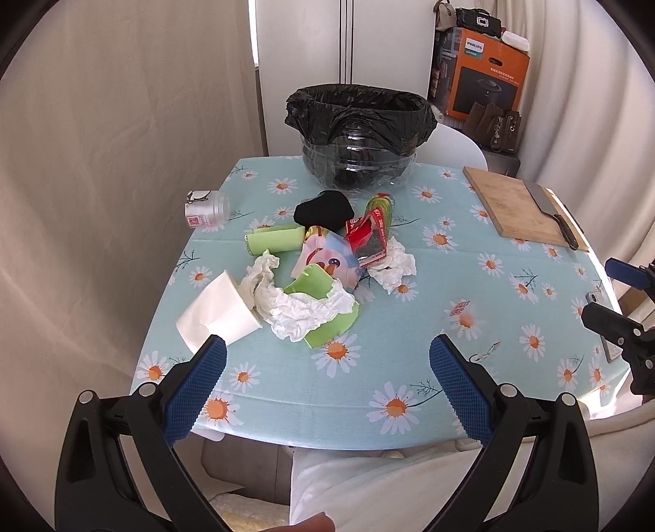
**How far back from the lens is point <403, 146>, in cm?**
Close to 37.1 cm.

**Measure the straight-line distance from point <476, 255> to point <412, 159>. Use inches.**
~8.2 in

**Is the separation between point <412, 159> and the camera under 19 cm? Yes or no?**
No.

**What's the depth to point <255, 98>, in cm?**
Maybe 117.5 cm.

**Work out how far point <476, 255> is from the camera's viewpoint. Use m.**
Around 0.379 m.

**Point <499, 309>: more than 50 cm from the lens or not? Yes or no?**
No.

